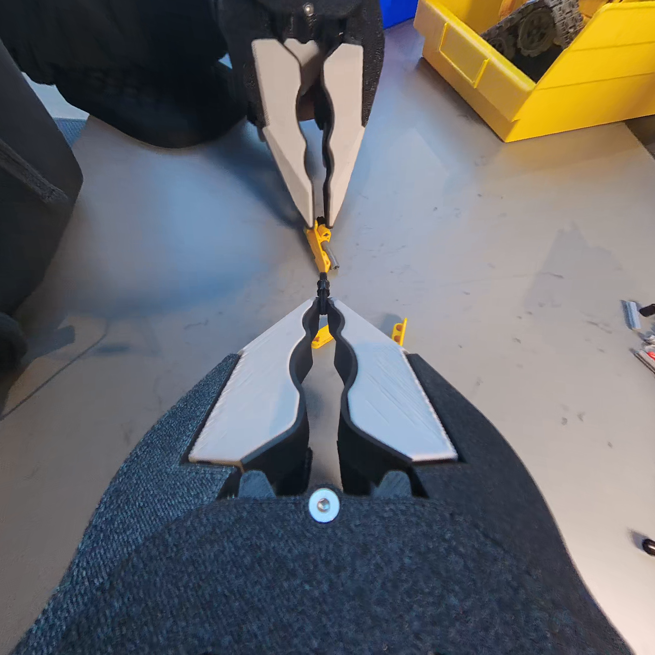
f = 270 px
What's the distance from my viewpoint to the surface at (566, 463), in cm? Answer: 15.9 centimetres
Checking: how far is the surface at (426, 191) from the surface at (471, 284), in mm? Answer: 101 millimetres
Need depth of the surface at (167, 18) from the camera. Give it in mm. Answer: 225 millimetres
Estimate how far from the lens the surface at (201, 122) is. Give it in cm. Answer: 24.8 centimetres
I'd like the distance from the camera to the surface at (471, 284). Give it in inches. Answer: 8.2 inches
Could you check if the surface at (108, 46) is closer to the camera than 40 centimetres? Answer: Yes
